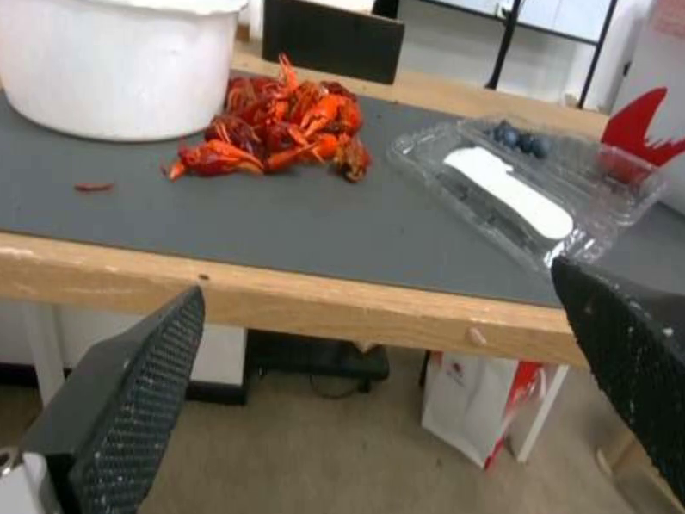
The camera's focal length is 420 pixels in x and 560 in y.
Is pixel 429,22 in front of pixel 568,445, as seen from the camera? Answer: no
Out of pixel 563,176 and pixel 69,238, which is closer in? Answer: pixel 69,238
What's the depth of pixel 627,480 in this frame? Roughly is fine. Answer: 125 cm
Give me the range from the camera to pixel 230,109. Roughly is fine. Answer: 39 cm
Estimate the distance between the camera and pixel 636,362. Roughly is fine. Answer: 9 cm
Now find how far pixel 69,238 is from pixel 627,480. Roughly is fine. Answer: 153 cm
